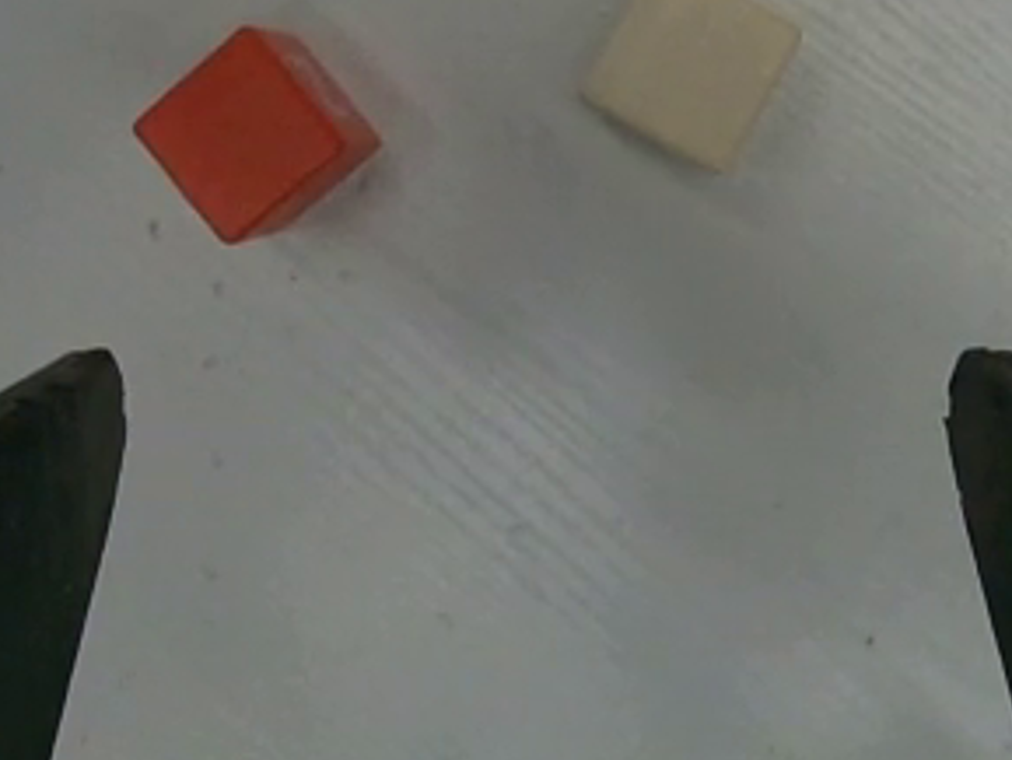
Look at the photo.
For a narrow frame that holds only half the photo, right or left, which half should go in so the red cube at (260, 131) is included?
Left.

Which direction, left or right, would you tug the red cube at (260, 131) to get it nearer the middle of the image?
Right.

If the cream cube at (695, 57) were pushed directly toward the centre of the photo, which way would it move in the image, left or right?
Left.

